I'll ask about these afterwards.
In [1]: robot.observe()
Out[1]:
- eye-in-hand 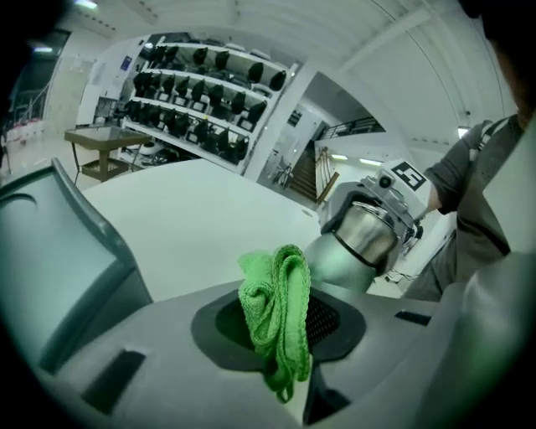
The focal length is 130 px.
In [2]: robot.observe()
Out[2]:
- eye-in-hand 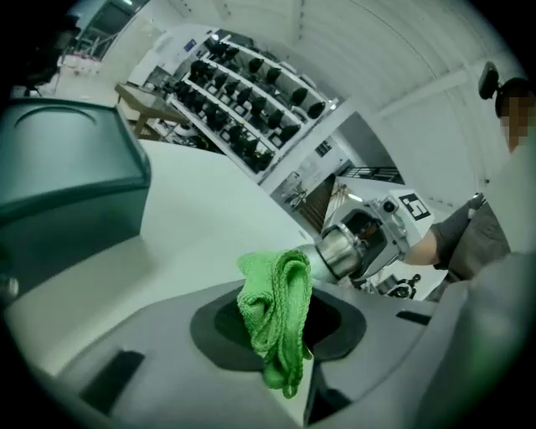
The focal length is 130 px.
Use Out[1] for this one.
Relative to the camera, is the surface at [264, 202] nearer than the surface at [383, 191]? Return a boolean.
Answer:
false
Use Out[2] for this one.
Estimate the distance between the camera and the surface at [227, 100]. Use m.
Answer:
1.328 m
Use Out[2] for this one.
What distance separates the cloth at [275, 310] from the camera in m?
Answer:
0.073 m
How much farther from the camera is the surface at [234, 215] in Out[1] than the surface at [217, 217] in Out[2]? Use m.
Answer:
0.039 m
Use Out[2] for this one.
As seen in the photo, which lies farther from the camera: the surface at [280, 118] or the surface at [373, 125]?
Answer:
the surface at [373, 125]
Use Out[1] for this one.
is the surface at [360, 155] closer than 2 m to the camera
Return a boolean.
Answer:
false
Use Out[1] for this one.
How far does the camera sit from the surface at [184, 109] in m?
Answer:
1.020 m
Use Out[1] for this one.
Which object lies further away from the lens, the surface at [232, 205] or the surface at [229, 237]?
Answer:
the surface at [232, 205]
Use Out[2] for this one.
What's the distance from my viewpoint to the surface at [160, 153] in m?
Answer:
0.208 m
